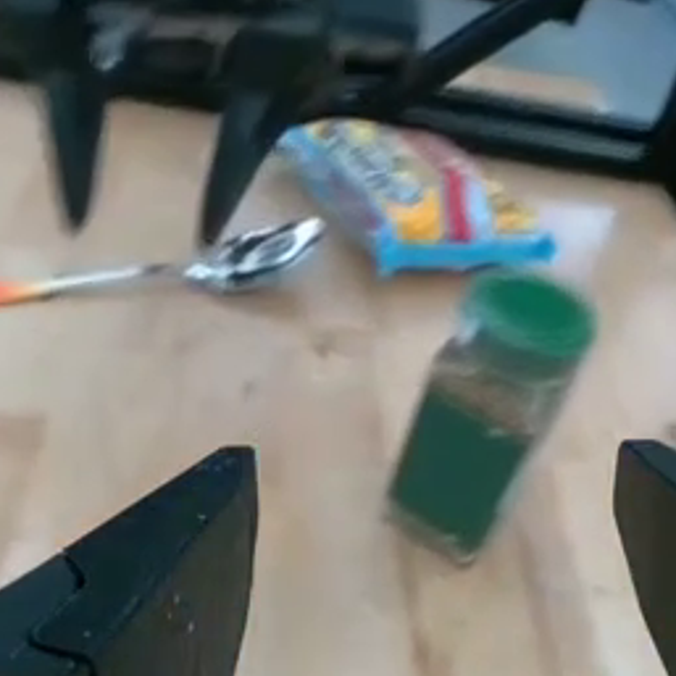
**Suppose someone pokes the spice jar so it slides right in the picture; does it go away from the centre or toward the centre of the frame?**
away from the centre

**Which edge of the photo, left or right, is the spice jar nearer to?**
right

